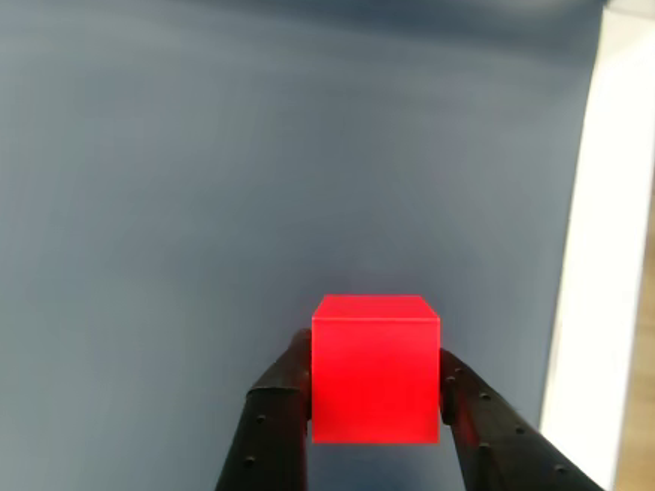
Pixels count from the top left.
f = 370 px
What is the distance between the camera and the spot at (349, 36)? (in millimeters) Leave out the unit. 204
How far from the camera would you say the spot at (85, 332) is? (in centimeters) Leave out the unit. 20.2
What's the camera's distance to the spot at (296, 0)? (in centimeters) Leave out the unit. 20.8
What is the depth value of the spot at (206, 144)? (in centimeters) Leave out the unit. 20.6
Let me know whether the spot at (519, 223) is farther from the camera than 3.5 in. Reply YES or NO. YES.
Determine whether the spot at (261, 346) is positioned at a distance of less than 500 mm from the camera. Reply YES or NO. YES.
